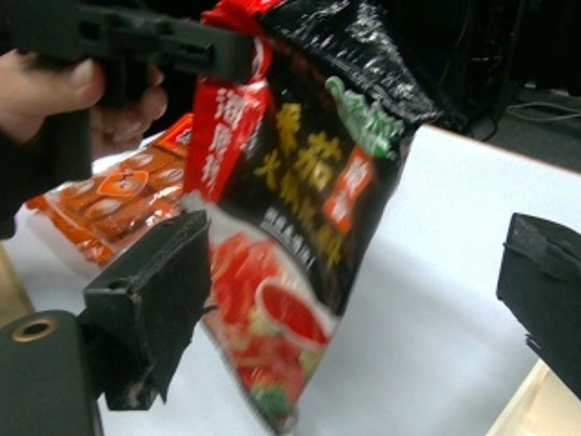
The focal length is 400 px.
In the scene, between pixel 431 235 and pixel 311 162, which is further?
pixel 431 235

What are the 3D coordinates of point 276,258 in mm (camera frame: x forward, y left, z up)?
(183, 6, -19)

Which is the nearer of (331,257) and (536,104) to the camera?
(331,257)

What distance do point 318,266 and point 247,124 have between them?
82mm

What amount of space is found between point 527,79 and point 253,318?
2.37m

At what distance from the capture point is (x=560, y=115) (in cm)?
178.7

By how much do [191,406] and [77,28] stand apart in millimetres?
238

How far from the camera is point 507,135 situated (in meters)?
1.72

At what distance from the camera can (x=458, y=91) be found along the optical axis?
1577 mm

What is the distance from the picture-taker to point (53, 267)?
1.349 feet

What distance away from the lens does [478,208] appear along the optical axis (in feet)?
1.31

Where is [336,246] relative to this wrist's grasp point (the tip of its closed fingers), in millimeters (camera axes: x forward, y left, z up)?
(42, -2, -5)

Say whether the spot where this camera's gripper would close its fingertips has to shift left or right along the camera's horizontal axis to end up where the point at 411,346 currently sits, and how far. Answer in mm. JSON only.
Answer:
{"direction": "right", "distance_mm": 74}

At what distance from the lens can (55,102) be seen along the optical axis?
0.21 meters

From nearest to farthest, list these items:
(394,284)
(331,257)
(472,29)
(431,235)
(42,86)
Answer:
(331,257)
(42,86)
(394,284)
(431,235)
(472,29)

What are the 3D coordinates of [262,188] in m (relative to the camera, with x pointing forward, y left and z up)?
(0.191, 0.013, 0.014)

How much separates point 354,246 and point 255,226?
0.211ft

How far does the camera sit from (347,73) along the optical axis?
141 millimetres

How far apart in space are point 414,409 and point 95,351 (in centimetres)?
24.3

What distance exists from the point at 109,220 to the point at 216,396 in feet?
0.77

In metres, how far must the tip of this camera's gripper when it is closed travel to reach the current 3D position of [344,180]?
0.04

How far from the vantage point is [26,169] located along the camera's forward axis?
24.4 centimetres

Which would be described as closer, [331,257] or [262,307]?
[331,257]

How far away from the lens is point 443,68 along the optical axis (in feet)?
4.90

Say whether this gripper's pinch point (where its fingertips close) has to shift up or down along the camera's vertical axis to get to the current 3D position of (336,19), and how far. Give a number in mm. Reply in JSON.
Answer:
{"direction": "up", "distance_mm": 84}

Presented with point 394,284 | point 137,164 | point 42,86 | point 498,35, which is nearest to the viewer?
point 42,86

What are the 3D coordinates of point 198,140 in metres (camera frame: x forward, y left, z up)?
(0.231, 0.052, 0.044)
